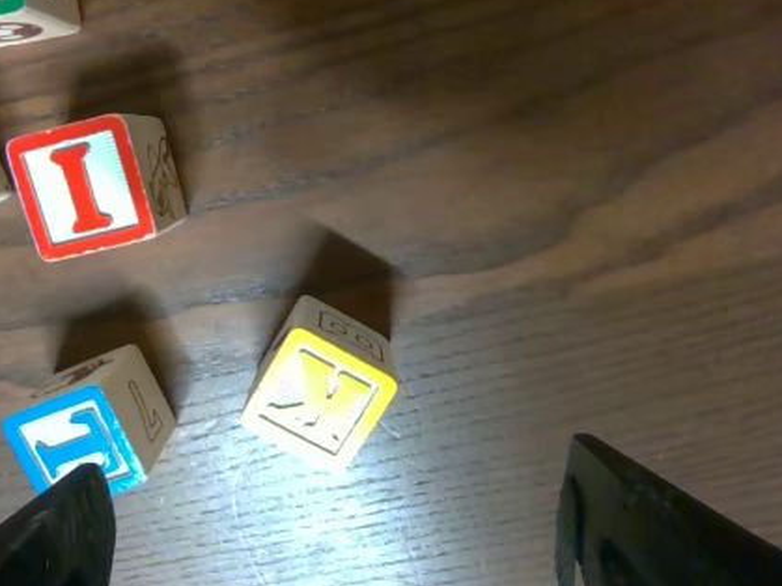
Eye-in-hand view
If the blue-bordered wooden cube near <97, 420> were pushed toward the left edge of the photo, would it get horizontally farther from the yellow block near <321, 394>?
yes
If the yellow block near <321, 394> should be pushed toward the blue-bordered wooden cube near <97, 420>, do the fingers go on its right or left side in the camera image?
right
